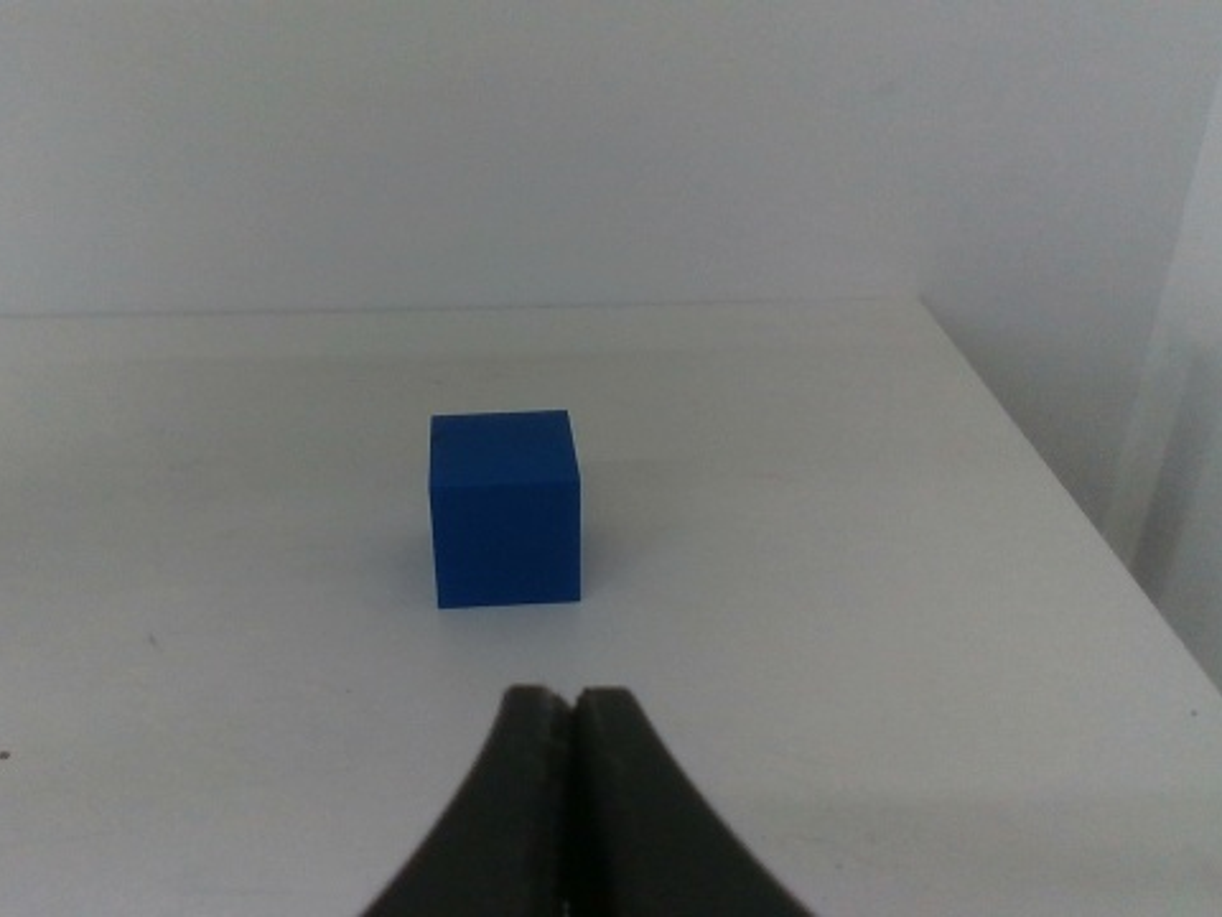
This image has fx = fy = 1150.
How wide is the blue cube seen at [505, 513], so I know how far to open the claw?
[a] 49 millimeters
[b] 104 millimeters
a

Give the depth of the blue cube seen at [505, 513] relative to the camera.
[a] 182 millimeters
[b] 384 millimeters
b

